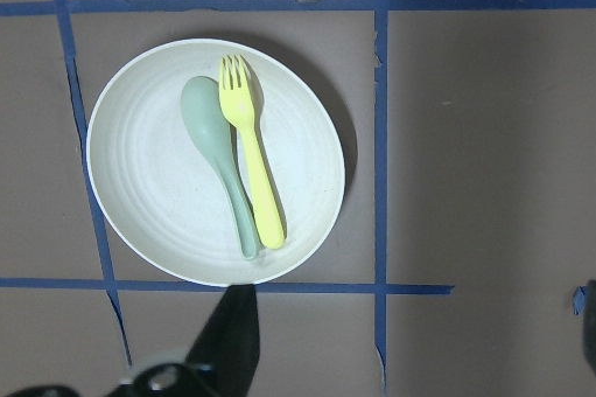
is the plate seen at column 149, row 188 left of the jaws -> yes
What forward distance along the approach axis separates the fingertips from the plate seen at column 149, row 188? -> about 27.7cm
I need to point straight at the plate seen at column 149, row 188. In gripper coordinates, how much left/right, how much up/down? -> 20.5cm to the left and 4.1cm down
